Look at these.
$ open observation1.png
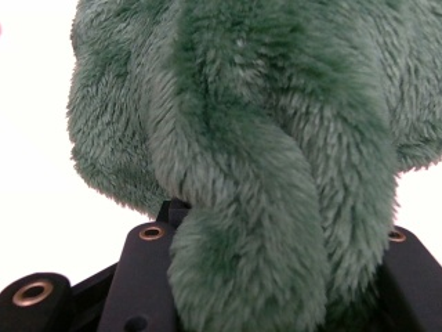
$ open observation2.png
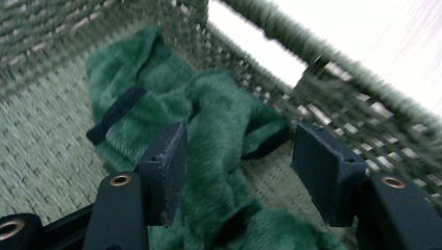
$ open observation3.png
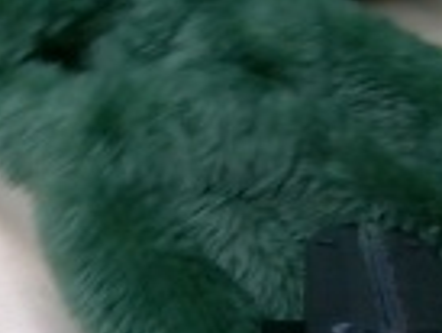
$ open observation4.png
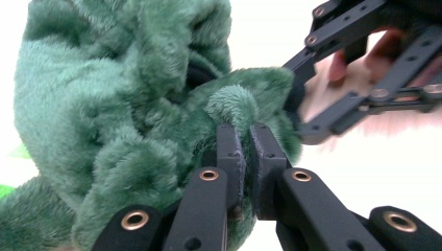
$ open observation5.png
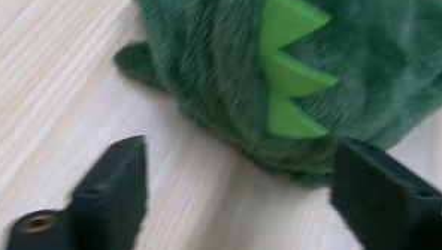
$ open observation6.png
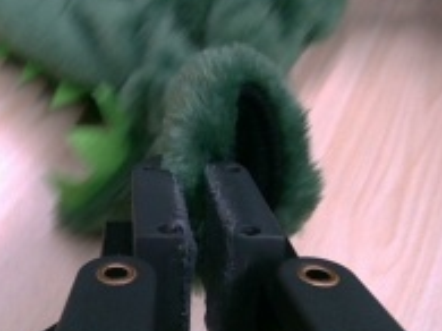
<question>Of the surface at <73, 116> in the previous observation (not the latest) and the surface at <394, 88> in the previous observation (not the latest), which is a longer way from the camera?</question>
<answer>the surface at <73, 116> in the previous observation (not the latest)</answer>
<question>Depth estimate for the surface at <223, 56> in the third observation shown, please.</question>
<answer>approx. 101 mm</answer>
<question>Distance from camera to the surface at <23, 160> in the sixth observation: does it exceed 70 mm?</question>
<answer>yes</answer>
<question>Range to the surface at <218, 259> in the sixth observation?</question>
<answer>approx. 87 mm</answer>
